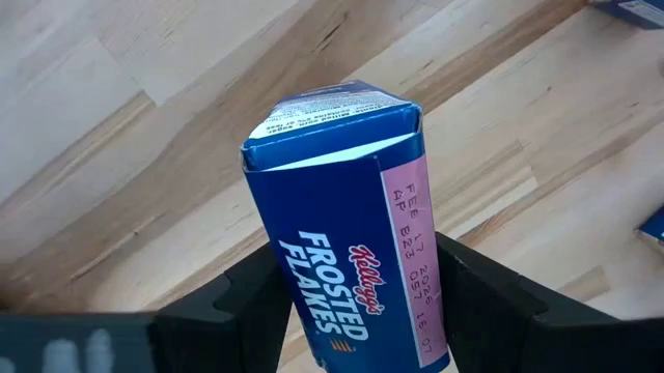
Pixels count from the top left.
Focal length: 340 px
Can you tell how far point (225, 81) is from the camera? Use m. roughly 0.177 m
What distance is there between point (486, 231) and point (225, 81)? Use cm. roughly 19.4 cm
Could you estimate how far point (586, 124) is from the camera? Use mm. roughly 212 mm
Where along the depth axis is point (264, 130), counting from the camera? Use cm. roughly 7.5 cm
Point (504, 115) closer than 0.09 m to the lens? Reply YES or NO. NO
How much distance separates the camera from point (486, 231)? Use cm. roughly 23.4 cm
